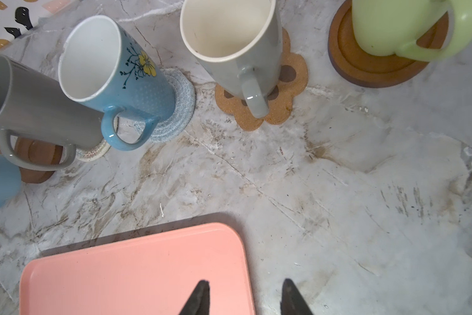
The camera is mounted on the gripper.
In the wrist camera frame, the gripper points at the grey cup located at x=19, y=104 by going up.
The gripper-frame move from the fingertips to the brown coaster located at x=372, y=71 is 14 cm right, 8 cm up and 18 cm forward.
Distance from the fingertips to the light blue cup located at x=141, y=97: 21 cm.
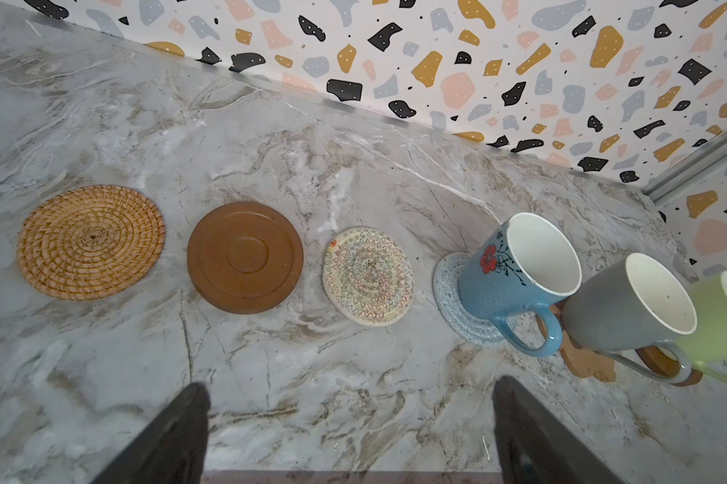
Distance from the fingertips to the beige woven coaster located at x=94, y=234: 31 cm.
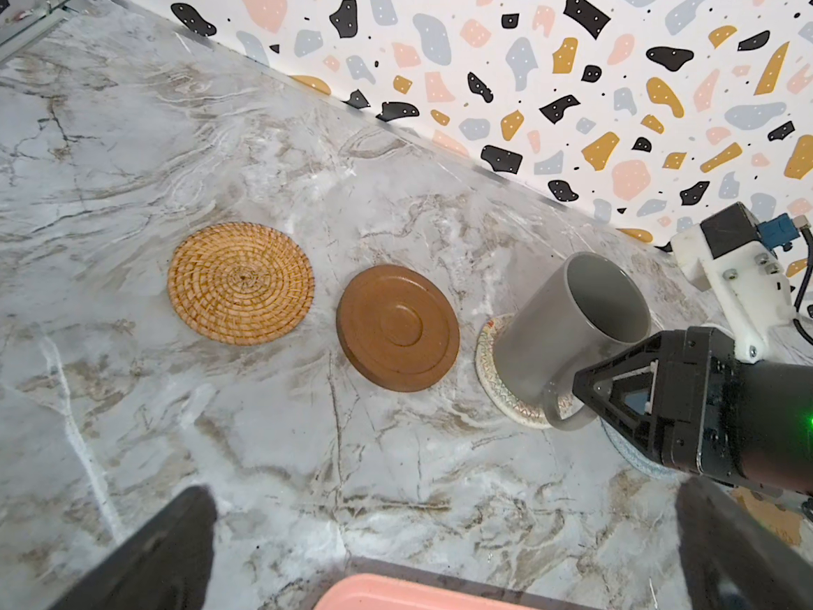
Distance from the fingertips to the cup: 26 cm.
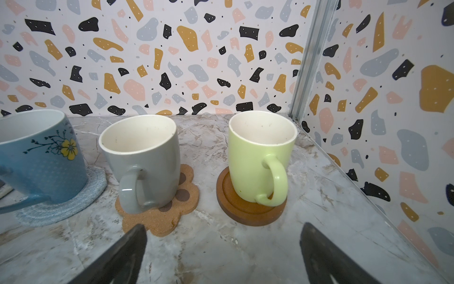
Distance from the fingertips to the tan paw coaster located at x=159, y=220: 15 cm.
